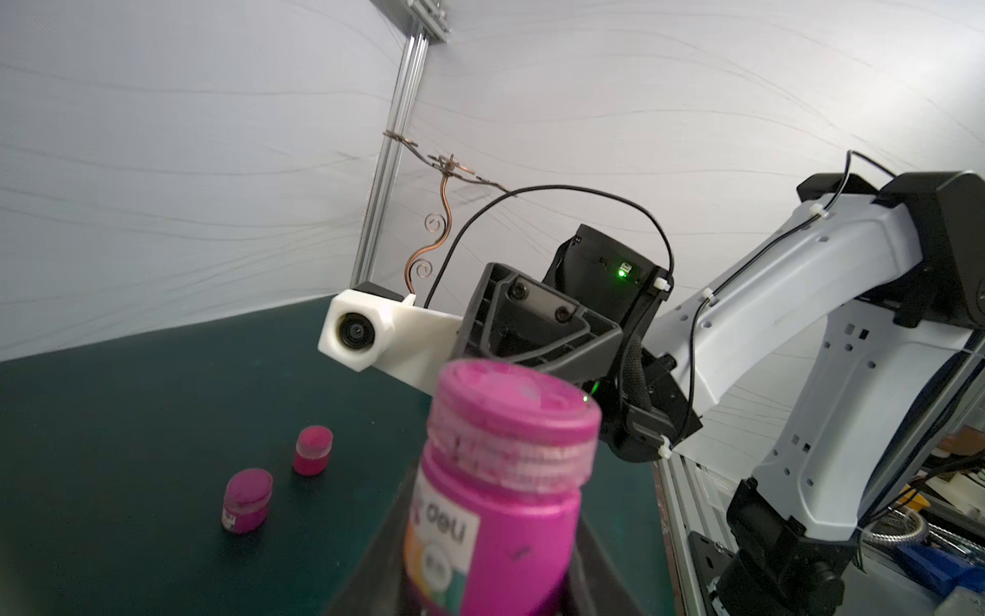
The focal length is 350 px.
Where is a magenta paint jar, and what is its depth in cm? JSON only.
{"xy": [467, 557], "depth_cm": 6.3}
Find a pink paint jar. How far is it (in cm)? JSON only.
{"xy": [251, 484], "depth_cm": 28.9}
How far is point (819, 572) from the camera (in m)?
0.306
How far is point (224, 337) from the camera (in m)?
0.506
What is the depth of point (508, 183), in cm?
69.7
